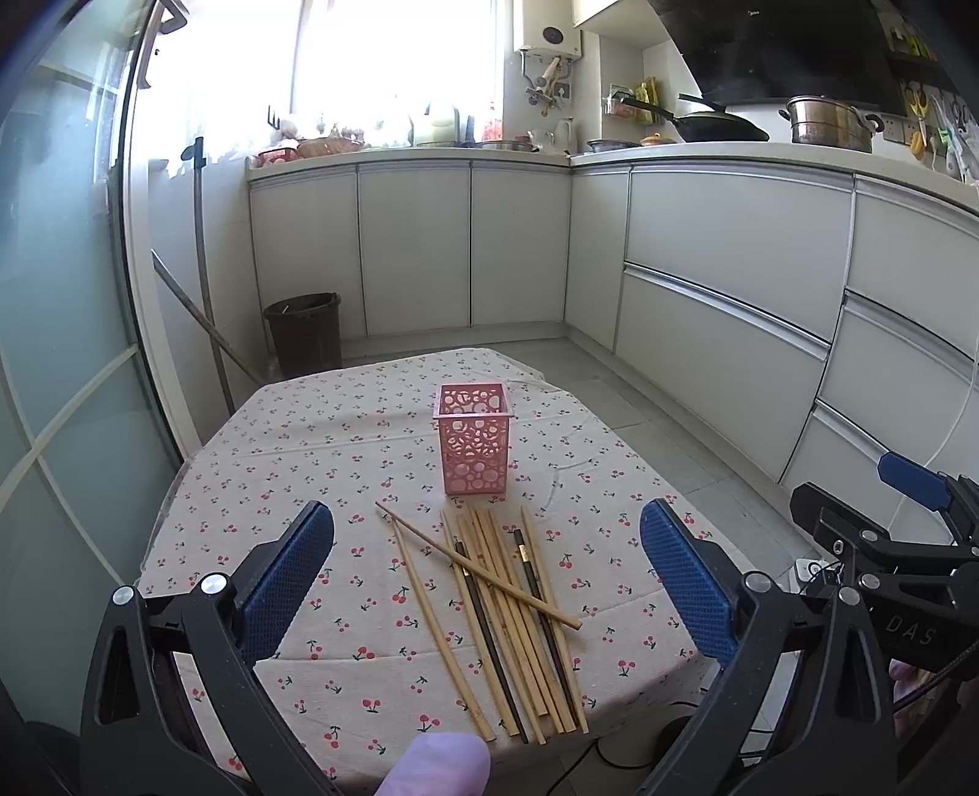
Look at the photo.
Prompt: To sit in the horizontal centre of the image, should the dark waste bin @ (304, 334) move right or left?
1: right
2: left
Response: 1

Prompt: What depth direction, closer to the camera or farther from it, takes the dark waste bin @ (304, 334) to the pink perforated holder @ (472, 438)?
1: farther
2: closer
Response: 2

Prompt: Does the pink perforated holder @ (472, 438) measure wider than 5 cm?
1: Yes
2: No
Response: 1

